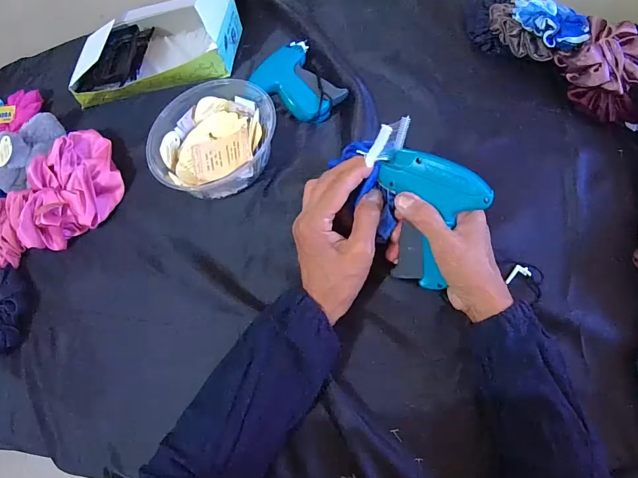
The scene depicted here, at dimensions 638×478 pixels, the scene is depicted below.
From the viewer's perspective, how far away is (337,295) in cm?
34.1

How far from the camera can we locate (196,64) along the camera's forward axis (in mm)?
482

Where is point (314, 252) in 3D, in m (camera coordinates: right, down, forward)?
(-0.003, 0.011, 0.349)

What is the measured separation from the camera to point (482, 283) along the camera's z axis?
320 millimetres

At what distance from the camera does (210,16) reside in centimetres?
44.7

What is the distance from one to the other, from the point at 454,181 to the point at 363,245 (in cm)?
9.5

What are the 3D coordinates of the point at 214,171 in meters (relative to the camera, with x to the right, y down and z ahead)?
(-0.116, -0.077, 0.437)

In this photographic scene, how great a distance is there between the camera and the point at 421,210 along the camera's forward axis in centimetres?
33.6

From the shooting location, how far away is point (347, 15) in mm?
552

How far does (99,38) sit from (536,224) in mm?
654

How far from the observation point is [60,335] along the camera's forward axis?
0.416m

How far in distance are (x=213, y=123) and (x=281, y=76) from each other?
10.4 centimetres

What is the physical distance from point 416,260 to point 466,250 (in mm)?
62

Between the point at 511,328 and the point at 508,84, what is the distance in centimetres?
35.9

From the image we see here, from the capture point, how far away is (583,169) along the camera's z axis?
43.3 cm

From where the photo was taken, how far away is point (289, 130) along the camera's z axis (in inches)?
18.91

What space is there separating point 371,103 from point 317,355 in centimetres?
30.9

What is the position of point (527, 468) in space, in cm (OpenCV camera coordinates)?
(19.3, 21.1, 29.6)
